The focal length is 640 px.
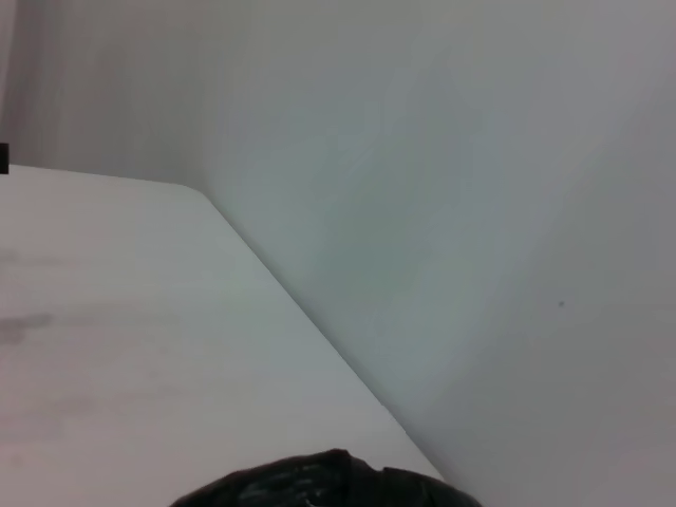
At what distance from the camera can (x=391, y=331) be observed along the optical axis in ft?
1.767

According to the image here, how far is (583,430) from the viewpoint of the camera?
411mm

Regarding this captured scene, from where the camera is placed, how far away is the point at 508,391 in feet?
1.484

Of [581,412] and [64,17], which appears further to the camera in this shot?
[64,17]

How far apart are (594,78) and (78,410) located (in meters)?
0.386

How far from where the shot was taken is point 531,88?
442 millimetres

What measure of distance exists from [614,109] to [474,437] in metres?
0.247

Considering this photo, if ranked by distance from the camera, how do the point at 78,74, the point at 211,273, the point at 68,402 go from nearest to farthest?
the point at 68,402
the point at 211,273
the point at 78,74

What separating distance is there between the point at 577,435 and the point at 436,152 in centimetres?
23.0

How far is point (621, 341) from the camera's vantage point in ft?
1.293

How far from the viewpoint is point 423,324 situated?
20.18 inches

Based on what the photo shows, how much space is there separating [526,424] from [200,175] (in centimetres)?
50.9

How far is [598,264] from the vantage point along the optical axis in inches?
15.95

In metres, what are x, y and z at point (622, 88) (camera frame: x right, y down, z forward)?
(0.170, -0.102, 0.395)

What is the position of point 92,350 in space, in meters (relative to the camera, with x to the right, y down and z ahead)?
(-0.179, 0.068, 0.458)

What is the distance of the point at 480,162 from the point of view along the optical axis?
473mm

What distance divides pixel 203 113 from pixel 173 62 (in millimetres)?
115

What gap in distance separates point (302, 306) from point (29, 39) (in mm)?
1102

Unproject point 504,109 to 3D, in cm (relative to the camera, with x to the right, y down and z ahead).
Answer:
(11.4, -10.4, 45.9)

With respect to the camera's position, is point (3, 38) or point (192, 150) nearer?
point (192, 150)

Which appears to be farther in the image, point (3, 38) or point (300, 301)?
point (3, 38)

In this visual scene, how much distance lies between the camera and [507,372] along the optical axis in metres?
0.453

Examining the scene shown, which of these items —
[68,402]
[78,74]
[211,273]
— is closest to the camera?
[68,402]
